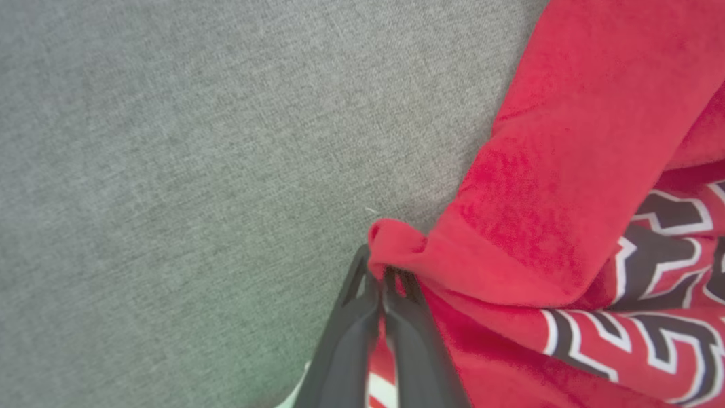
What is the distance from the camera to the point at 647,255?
0.10 metres

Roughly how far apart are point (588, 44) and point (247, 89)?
128 millimetres

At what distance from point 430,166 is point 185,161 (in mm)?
90

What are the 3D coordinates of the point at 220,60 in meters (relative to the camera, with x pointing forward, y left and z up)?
(0.130, 0.052, 0.053)

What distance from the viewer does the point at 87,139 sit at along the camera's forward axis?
12.5cm

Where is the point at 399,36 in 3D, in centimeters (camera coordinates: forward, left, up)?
(13.3, -1.5, 6.6)

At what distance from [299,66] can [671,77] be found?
0.13m

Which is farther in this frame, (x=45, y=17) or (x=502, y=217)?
(x=45, y=17)

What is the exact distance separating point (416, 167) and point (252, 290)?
0.251 feet

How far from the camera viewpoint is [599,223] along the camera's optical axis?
10.2 centimetres

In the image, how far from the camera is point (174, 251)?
0.12 m

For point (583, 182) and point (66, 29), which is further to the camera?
point (66, 29)

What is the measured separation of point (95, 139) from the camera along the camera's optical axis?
12.6 cm

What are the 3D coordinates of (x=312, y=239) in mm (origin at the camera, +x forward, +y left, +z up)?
(125, 18, -13)

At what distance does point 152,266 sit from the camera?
12.3cm

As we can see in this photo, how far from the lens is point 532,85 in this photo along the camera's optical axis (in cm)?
12.5

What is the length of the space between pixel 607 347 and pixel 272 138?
128 mm

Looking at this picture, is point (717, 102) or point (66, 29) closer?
point (717, 102)

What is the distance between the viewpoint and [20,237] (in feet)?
0.40

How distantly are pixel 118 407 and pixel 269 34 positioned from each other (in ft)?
0.49

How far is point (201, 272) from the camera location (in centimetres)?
12.3
